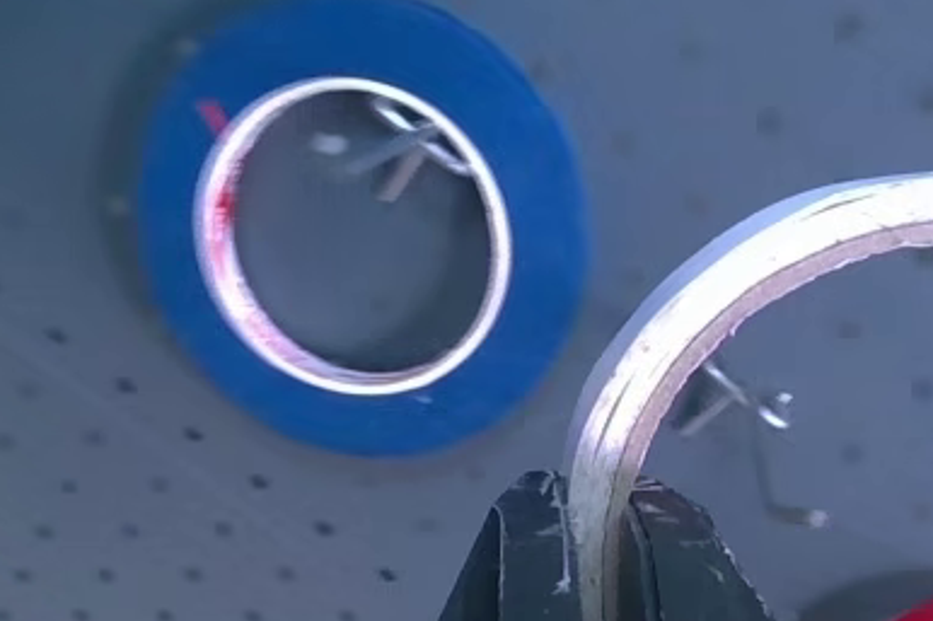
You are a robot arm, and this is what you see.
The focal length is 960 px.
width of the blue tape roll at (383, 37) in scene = 116 mm
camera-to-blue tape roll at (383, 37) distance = 222 mm
